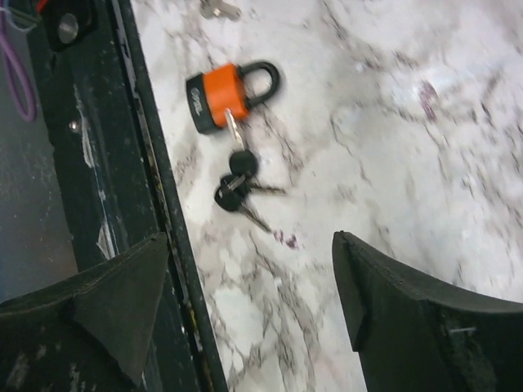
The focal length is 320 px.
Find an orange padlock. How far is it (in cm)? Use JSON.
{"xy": [215, 91], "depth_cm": 23.9}
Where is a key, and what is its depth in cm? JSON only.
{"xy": [227, 198], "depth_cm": 25.1}
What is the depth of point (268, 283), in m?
0.251
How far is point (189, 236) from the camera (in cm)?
28.2
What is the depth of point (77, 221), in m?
0.343
